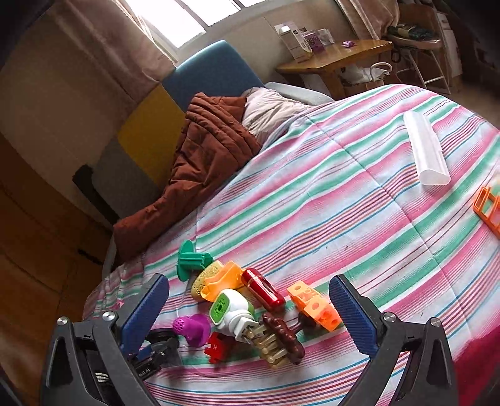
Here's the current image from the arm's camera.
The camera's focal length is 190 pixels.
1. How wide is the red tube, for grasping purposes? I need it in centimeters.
2.5 cm
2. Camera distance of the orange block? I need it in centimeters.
15.9 cm
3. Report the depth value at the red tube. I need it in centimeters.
22.0 cm
